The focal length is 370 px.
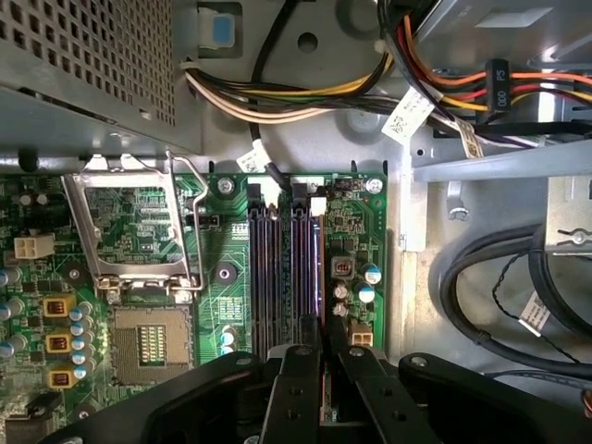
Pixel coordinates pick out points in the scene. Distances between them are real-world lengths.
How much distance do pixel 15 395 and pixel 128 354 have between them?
0.06m

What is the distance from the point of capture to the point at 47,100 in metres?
0.07

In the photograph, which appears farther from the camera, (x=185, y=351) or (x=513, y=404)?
(x=185, y=351)

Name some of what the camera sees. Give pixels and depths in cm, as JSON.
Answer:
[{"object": "empty processor socket", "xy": [149, 343], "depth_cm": 18.4}]

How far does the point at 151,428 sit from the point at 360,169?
145 mm

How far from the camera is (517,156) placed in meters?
0.09

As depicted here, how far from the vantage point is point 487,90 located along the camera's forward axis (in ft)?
0.49

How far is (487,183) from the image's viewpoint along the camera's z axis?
7.52 inches

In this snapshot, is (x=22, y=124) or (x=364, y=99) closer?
(x=22, y=124)

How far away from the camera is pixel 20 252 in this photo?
16.8 cm

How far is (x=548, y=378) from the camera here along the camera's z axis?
0.18 metres

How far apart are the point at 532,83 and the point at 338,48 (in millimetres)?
88

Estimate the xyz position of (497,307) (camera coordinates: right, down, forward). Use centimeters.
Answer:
(11.1, 4.5, 20.1)

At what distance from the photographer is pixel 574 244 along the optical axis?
13.8cm

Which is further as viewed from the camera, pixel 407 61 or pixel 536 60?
pixel 536 60

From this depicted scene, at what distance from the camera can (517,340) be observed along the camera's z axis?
200 millimetres

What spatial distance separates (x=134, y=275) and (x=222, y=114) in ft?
0.29

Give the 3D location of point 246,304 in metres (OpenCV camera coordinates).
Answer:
(-0.025, 0.039, 0.184)
